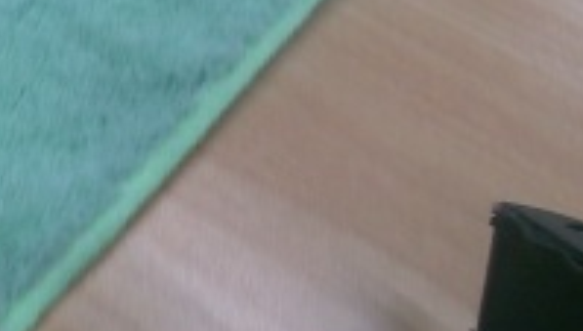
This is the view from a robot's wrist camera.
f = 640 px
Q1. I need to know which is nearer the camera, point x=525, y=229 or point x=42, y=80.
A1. Point x=525, y=229.

